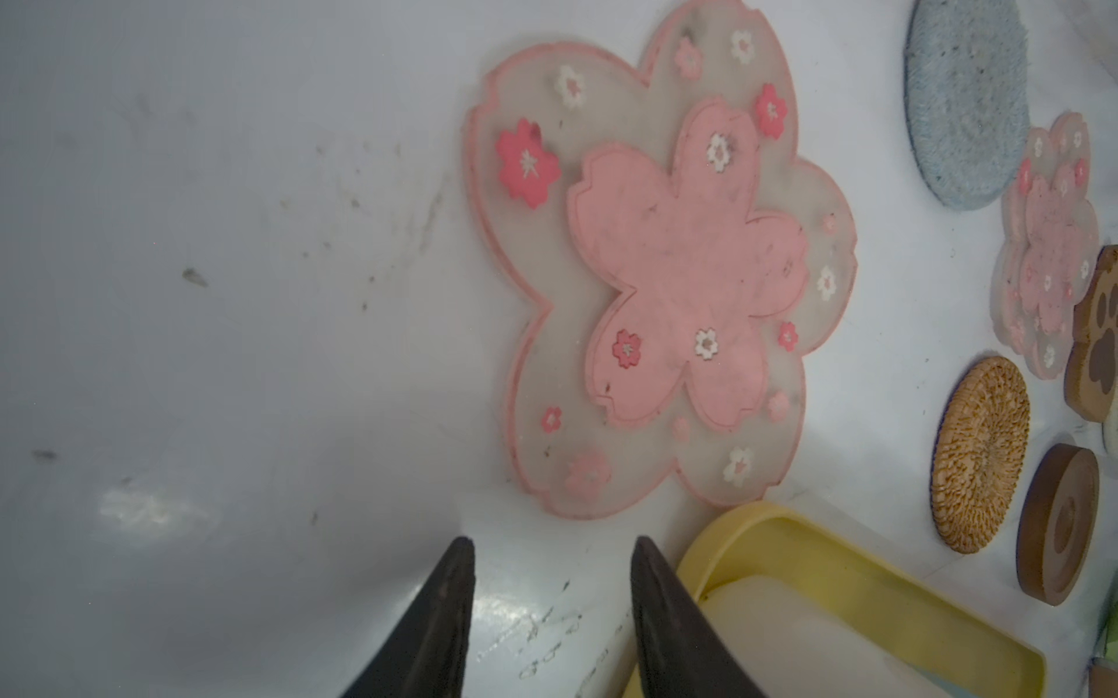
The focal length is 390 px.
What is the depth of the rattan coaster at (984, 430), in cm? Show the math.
Actual size ≈ 10.5 cm
Edge pixels: (955, 549), (1003, 357)
Apparent size = √((1003 - 955)² + (549 - 357)²) = 198 px
Depth = focal length × actual size / apparent size = 390 × 10.5 / 198 = 20.7 cm
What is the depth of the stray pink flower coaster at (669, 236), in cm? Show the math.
Actual size ≈ 13.1 cm
Edge pixels: (639, 68), (706, 501)
Apparent size = √((706 - 639)² + (501 - 68)²) = 438 px
Depth = focal length × actual size / apparent size = 390 × 13.1 / 438 = 11.7 cm
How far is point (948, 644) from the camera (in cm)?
22.8
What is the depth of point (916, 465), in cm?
20.0
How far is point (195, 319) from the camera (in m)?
0.08
